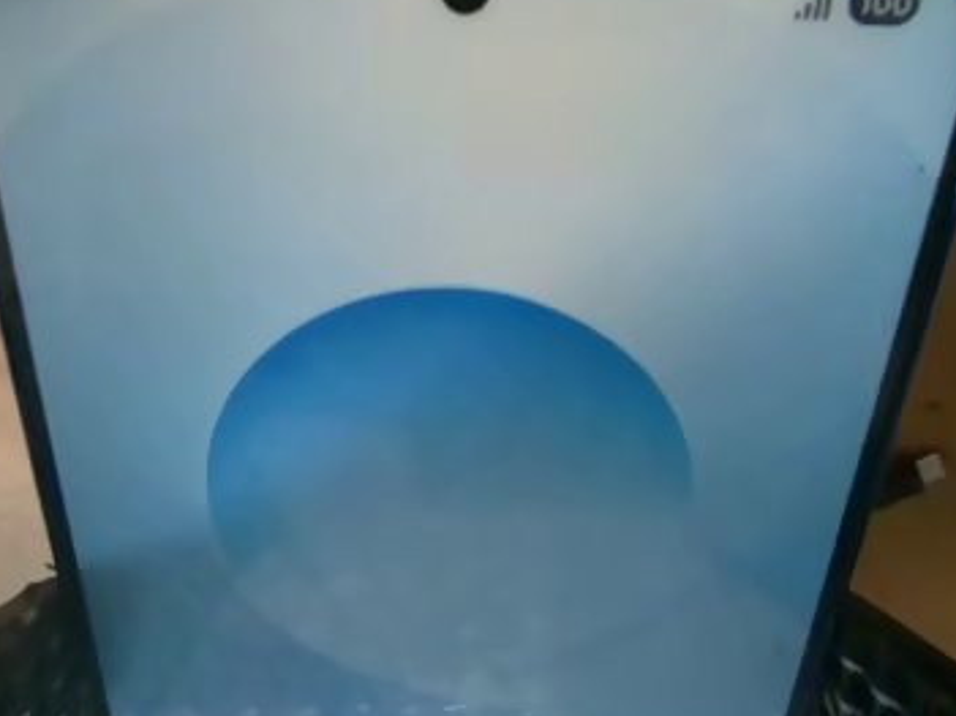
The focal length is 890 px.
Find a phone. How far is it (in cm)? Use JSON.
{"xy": [469, 186], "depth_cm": 6.6}
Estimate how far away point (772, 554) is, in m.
0.08
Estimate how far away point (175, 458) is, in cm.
7.8
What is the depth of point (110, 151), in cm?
6.6
